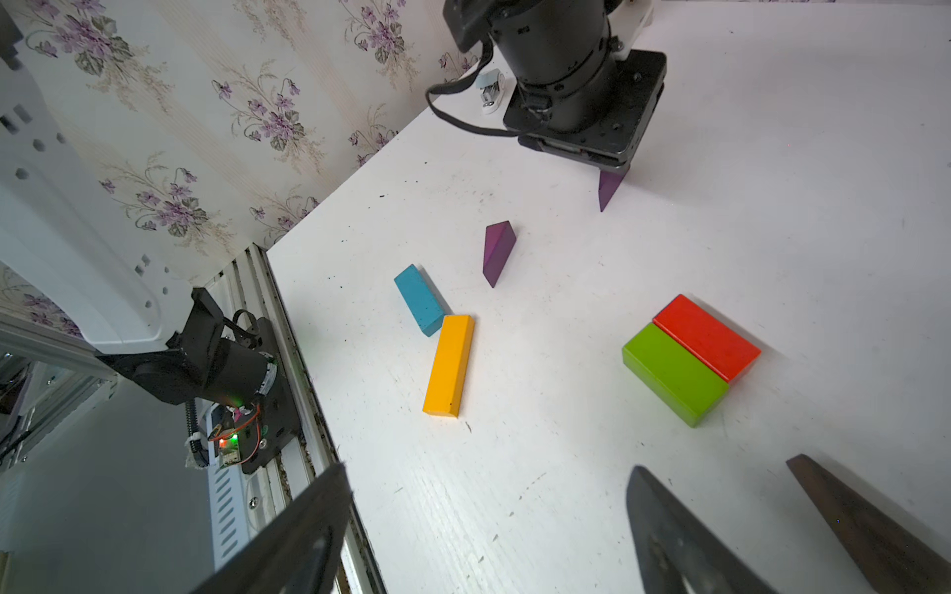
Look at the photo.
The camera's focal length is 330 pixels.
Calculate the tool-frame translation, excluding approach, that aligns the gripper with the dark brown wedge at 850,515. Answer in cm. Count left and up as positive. -18.4, -7.7
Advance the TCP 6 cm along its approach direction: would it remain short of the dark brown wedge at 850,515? No.
